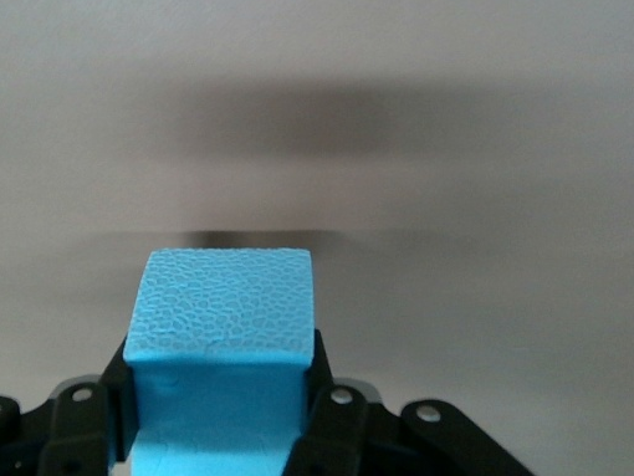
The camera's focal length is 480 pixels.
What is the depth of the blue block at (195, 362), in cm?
13.1
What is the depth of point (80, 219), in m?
0.218
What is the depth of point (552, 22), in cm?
18.6
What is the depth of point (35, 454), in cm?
10.3
